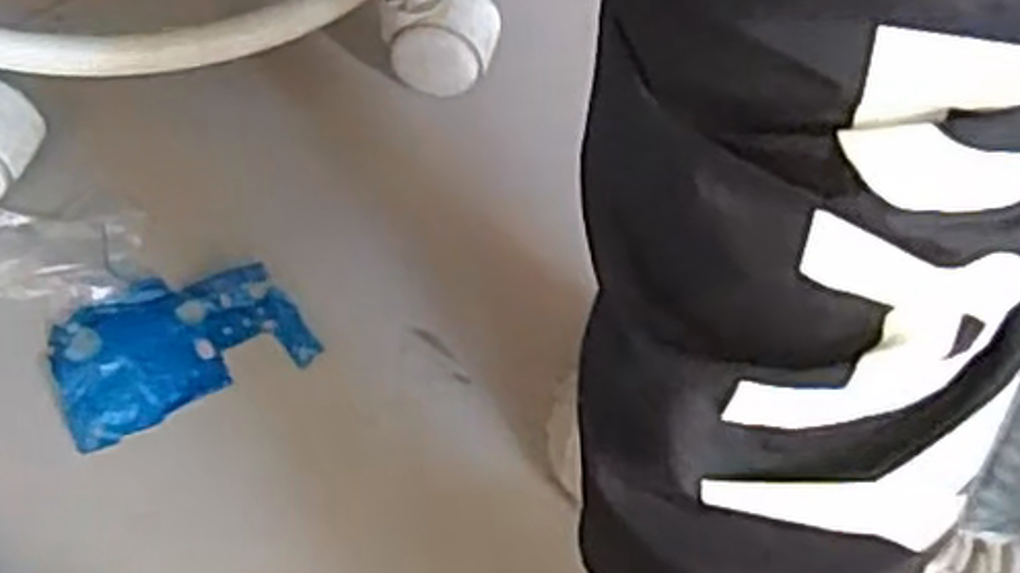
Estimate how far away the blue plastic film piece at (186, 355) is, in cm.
56.2
